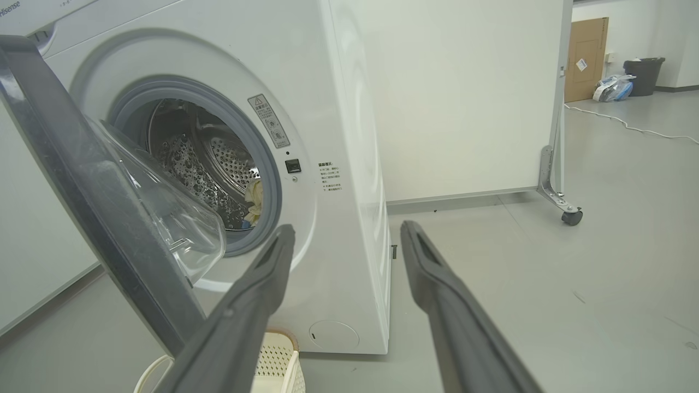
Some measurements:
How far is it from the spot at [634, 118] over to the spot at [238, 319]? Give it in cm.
250.4 cm
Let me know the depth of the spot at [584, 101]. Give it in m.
2.108 m
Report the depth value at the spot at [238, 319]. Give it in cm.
6.6 cm
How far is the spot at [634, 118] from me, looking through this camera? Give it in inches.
64.2 in
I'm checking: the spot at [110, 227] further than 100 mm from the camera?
Yep
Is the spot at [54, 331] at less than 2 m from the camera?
Yep
